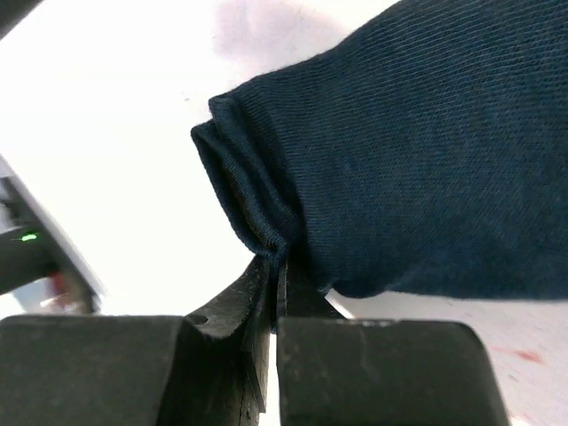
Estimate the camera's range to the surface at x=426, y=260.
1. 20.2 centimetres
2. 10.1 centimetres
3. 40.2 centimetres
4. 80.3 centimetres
2
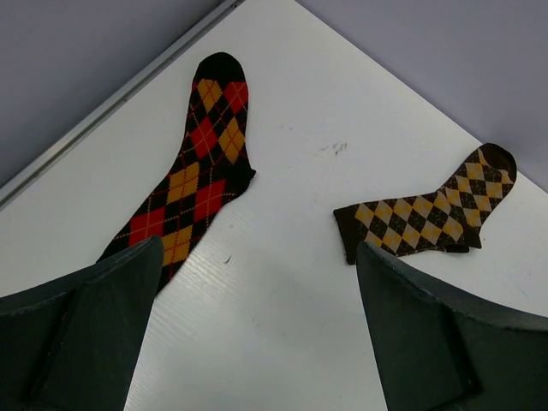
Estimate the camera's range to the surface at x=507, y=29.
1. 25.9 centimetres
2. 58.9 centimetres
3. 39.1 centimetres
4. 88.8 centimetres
3
